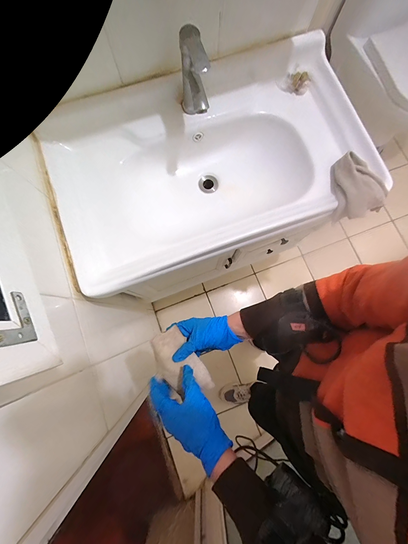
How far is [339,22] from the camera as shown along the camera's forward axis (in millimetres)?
1059

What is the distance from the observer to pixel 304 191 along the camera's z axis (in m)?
0.687

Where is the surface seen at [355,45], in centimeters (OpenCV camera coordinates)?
(66.1, -98.8, 102.5)

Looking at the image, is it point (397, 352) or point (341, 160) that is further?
point (341, 160)

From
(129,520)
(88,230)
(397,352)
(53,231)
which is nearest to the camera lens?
(397,352)

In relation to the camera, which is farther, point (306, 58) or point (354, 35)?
point (354, 35)

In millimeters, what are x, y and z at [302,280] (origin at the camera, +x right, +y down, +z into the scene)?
(604, 51, 1445)

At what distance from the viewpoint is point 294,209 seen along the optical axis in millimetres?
610

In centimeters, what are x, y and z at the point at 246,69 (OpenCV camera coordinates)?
(11.6, -55.0, 63.8)

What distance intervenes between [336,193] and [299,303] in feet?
1.289

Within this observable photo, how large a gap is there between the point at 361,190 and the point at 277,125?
0.926ft

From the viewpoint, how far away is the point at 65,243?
0.547 m

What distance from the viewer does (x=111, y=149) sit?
2.071ft

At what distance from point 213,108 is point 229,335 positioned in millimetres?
592

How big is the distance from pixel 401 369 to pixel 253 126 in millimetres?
673

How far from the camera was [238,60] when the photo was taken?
615mm

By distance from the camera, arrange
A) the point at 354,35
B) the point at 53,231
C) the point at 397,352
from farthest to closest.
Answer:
the point at 354,35 → the point at 53,231 → the point at 397,352

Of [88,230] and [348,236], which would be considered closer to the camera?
[88,230]

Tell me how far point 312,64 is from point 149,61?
0.421m

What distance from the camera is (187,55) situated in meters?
0.472

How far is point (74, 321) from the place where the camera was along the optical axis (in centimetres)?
48.0

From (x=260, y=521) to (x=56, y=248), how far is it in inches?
23.14

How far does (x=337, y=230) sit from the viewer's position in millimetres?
1507
